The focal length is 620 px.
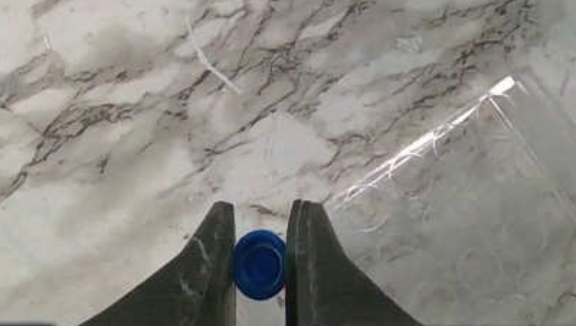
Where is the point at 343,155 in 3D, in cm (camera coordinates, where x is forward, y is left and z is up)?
(24.3, -2.2, 0.3)

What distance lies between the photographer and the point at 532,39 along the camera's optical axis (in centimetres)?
25.6

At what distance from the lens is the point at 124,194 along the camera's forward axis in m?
0.238

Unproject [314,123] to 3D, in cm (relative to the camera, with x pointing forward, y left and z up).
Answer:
(24.6, -1.1, 1.6)

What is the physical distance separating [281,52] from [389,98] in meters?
0.047

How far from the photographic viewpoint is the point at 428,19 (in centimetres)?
25.6

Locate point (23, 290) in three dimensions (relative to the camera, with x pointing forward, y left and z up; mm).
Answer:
(230, 96, -46)

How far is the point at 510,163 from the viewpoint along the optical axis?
9.62 inches

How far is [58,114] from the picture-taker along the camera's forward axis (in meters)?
0.244

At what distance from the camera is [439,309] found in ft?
0.762

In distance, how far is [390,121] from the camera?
0.810 ft

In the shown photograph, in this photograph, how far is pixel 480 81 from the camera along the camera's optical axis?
0.824ft

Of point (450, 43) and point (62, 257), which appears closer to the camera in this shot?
point (62, 257)

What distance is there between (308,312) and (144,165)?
0.168 meters

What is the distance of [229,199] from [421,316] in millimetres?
83

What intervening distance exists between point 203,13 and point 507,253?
0.153m

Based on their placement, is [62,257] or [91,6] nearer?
[62,257]

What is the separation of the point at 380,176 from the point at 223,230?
128mm

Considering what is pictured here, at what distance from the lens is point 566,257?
23.7cm

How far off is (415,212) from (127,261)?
11.0 cm
